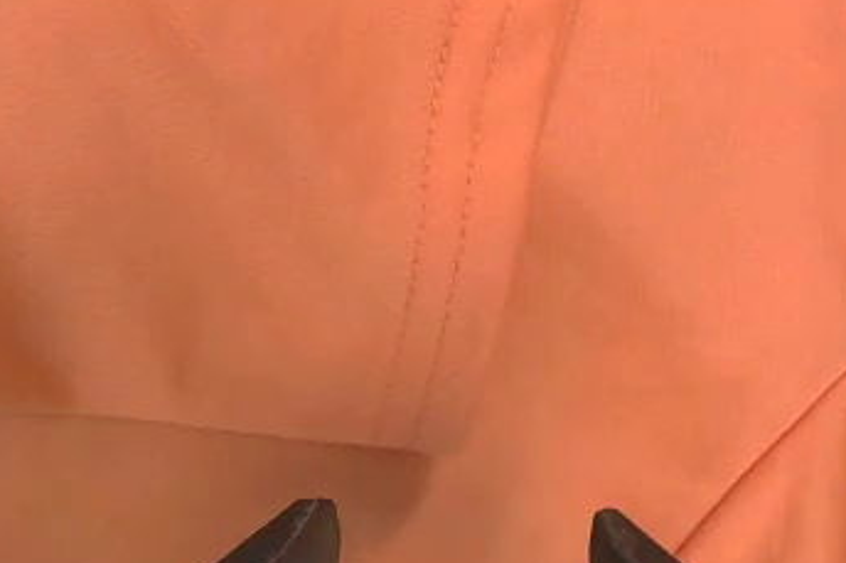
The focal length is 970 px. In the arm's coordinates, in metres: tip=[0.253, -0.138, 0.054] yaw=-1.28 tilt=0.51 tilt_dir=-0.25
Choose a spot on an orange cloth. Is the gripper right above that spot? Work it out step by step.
Orange cloth: at (480, 178)
Going straight down, the gripper lands at: (399, 412)
Gap right in the image ≈ 0.015 m
Gap up in the image ≈ 0.044 m
Image right, in the arm's axes = (cos(yaw), sin(yaw)) = (cos(-1.28), sin(-1.28)) = (0.287, -0.958)
Image up, in the arm's axes = (-sin(yaw), cos(yaw)) = (0.958, 0.287)
Move = gap right × image right + gap up × image up = 0.015 × (0.287, -0.958) + 0.044 × (0.958, 0.287) = (0.046, -0.002) m
Target = tip + move = (0.253, -0.138) + (0.046, -0.002) = (0.299, -0.140) m
Length of the move = √(0.046² + (-0.002)²) = 0.046 m
Lined up (within 0.02 m)? 0.046 ≥ 0.02, so no
